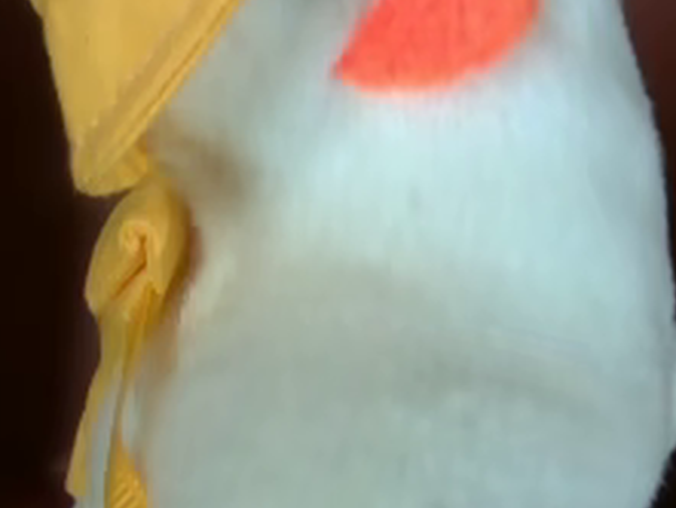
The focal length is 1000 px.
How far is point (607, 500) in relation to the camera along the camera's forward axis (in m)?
0.074

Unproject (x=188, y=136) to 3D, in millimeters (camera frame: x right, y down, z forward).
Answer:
(-12, -9, 79)

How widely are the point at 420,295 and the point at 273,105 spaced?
0.018 m

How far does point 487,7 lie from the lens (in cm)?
7.5

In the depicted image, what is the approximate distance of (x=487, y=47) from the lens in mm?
75

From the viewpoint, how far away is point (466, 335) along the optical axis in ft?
0.237

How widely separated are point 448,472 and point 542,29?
0.034m

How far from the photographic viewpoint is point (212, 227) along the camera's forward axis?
0.260 ft

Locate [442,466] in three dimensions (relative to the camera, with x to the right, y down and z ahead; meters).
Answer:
(0.007, 0.015, 0.070)

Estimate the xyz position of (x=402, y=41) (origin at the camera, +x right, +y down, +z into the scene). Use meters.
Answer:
(0.005, -0.016, 0.074)

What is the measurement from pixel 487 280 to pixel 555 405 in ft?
0.035

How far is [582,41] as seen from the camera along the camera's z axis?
0.078 metres

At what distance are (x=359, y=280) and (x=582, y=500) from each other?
0.023 metres

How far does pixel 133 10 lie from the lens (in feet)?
0.257

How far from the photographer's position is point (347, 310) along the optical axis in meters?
0.073

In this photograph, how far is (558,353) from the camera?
0.073m

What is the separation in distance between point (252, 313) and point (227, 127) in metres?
0.014
